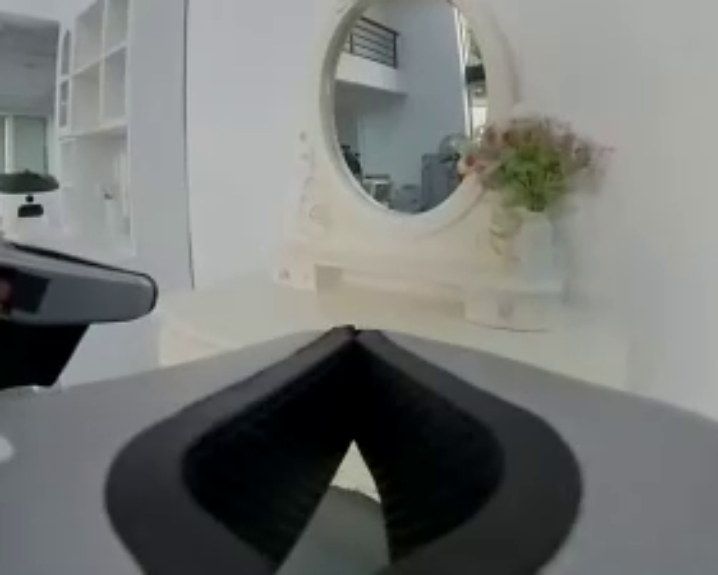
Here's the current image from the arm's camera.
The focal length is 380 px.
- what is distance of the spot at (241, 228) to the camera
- about 117.7 cm
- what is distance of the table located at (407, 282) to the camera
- about 86.9 cm
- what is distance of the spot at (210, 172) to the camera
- about 119.6 cm
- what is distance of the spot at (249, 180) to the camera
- about 110.3 cm
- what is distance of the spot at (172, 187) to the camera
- about 125.6 cm
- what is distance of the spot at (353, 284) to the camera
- about 97.3 cm
